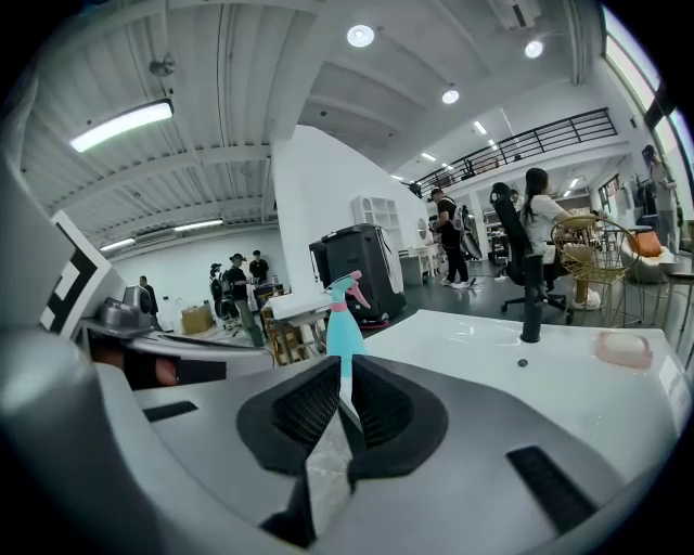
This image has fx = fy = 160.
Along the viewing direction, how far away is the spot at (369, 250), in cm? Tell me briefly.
The distance between the lens and the spot at (369, 250) is 153.8 centimetres.
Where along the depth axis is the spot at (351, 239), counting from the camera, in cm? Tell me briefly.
In camera coordinates, the spot at (351, 239) has a depth of 154.9 centimetres.
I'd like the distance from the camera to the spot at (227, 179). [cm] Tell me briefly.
The distance between the lens and the spot at (227, 179) is 230.1 centimetres.
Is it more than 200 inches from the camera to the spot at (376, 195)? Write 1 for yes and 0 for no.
0
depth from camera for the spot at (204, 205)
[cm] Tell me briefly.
The spot at (204, 205) appears at a camera distance of 274.2 centimetres.
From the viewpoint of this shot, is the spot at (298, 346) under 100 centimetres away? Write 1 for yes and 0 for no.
0
